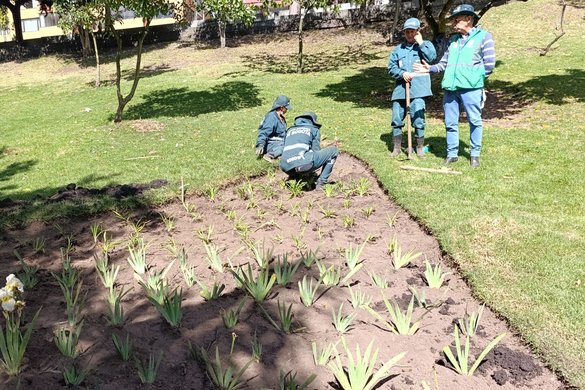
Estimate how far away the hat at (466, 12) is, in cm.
520.0
